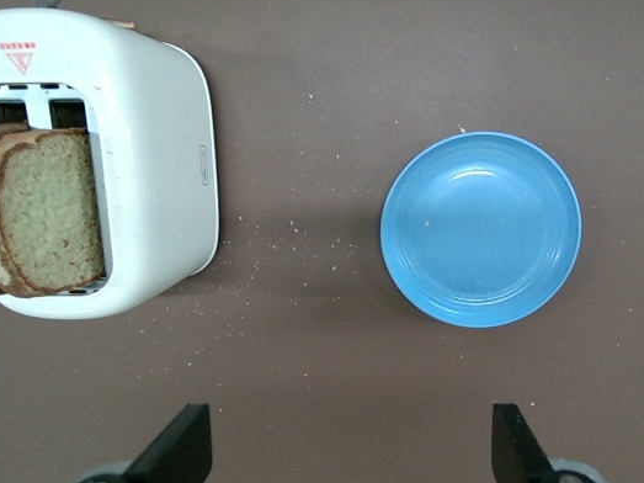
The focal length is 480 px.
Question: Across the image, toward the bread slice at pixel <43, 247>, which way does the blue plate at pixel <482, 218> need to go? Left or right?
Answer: left

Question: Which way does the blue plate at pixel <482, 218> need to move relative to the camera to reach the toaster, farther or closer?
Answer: closer

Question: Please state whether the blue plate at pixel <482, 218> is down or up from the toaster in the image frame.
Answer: down

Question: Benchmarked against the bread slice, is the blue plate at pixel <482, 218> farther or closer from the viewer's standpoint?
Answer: farther

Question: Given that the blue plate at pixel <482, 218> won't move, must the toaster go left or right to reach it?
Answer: right

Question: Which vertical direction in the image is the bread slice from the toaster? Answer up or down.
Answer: down

